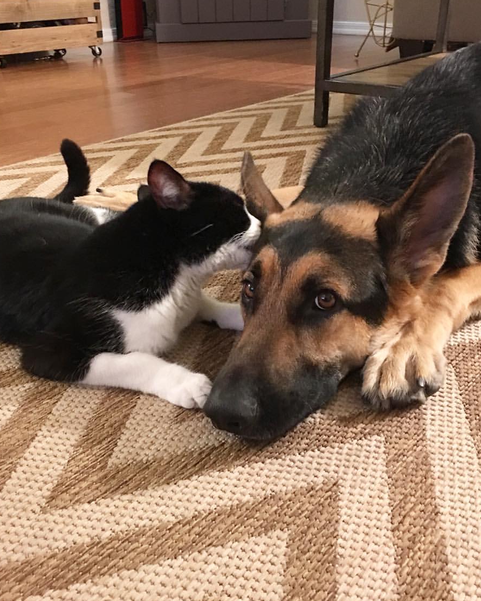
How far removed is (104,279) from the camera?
51.3 inches

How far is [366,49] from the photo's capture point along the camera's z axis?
6.63 meters

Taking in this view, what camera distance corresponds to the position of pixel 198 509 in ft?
3.20

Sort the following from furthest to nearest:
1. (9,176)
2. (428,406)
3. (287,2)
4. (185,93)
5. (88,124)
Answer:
1. (287,2)
2. (185,93)
3. (88,124)
4. (9,176)
5. (428,406)

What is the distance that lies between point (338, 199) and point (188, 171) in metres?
1.48

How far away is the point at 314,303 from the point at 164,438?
0.37m

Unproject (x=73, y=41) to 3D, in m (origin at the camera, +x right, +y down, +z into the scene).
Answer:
(-1.62, -2.50, 6.11)

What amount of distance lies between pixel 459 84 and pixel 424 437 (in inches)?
37.4

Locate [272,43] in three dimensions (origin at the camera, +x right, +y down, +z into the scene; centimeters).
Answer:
(36, -290, 717)

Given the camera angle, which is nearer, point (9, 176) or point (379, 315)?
point (379, 315)

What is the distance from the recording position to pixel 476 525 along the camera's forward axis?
922 millimetres

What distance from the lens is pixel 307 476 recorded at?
40.8 inches

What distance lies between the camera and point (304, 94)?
4.34m

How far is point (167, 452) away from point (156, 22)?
7115mm

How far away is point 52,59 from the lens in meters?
6.25

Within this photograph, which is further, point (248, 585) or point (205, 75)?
point (205, 75)

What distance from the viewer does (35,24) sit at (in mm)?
6040

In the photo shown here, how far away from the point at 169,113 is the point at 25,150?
1117 mm

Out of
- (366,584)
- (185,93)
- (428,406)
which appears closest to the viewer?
(366,584)

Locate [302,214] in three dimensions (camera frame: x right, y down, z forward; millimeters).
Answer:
(126, -175, 1293)

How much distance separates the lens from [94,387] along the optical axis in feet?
4.29

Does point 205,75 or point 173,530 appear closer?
point 173,530

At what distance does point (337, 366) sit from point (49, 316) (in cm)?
60
